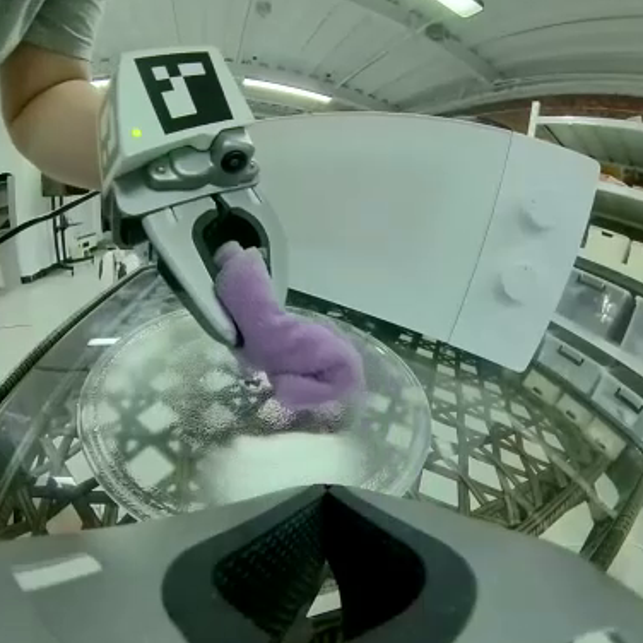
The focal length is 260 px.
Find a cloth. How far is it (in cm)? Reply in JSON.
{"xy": [312, 366], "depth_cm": 15.1}
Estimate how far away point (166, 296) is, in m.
0.324
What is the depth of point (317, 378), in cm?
15.5
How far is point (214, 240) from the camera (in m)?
0.166
